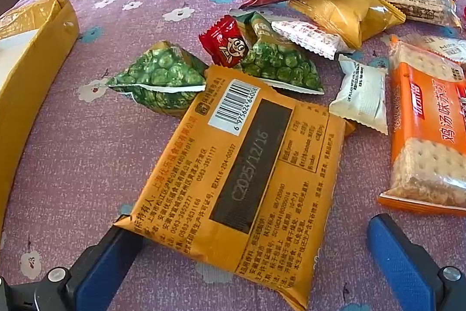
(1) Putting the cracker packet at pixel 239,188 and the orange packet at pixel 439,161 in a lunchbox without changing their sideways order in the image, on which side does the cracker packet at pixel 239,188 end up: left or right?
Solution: left
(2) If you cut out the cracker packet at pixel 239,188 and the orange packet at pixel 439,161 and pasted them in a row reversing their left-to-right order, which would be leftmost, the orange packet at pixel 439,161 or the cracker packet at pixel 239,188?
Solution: the orange packet
